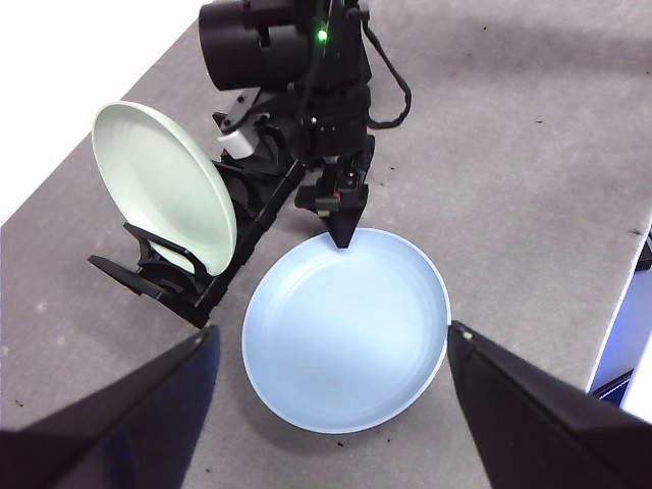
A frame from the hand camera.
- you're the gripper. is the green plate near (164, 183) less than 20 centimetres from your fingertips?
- No
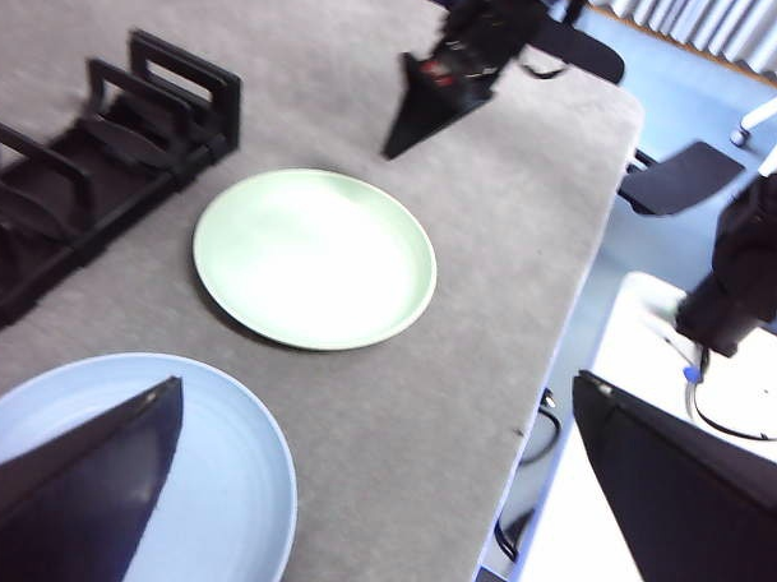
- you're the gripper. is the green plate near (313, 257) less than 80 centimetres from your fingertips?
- Yes
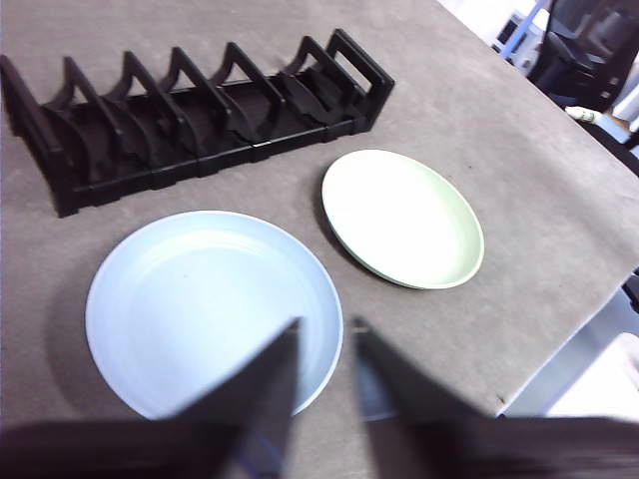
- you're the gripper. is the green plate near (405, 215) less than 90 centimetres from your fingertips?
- Yes
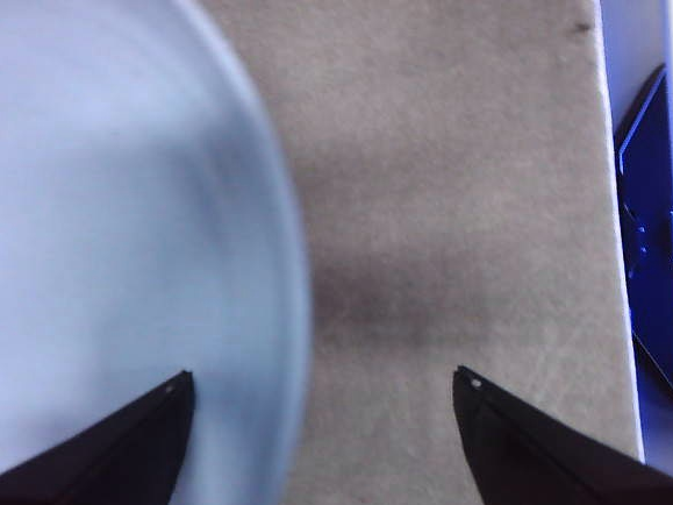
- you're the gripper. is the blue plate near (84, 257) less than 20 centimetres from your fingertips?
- Yes
